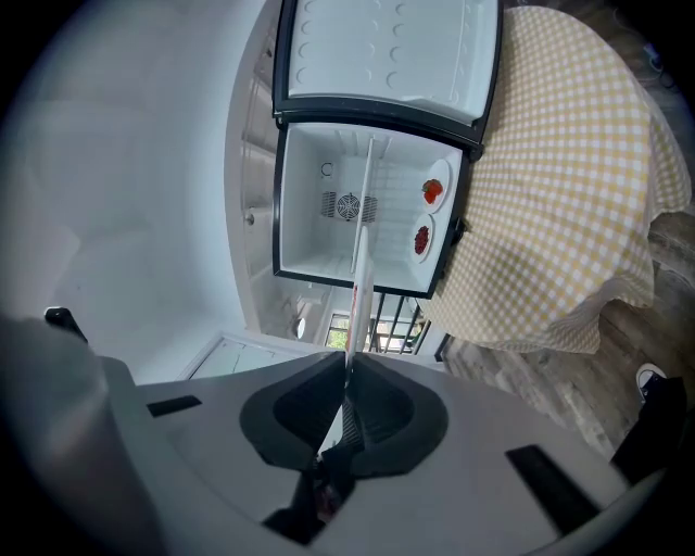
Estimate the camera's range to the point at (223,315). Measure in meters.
1.633 meters.

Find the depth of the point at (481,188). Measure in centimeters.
29.0 centimeters.

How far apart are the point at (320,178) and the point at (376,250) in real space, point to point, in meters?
0.329 meters.

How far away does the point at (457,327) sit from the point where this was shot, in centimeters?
35.2 centimeters.

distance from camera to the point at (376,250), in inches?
24.0 inches.

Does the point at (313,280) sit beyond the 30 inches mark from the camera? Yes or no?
No.

